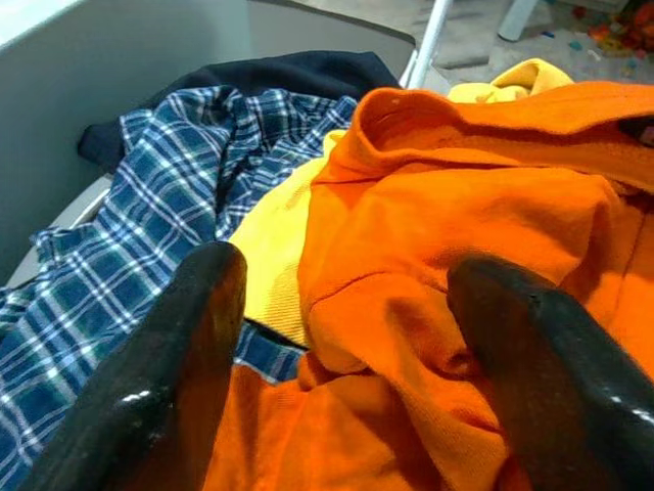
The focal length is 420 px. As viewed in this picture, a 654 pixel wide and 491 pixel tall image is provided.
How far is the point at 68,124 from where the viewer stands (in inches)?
8.09

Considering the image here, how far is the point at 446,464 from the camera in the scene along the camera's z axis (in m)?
0.082

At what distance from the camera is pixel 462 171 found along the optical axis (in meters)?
0.134

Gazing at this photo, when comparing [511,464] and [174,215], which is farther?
[174,215]

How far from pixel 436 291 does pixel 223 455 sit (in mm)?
68

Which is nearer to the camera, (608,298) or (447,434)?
(447,434)

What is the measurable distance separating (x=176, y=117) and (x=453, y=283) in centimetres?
14.7

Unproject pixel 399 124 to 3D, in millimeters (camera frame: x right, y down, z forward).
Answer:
(24, -44, 149)

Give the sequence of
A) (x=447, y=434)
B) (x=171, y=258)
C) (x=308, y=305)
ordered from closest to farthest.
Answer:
(x=447, y=434)
(x=308, y=305)
(x=171, y=258)

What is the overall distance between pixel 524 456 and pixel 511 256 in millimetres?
54

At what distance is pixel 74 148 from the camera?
0.211 meters

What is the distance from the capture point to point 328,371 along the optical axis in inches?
4.38

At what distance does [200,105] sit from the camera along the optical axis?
0.652 ft

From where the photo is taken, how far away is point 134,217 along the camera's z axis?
0.168 meters

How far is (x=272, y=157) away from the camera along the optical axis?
0.690 feet

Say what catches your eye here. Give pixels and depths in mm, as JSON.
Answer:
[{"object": "blue checked shirt", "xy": [133, 205], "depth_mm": 170}]

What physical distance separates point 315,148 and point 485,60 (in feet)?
4.727

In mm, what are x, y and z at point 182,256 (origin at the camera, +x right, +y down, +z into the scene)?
(-58, 3, 159)
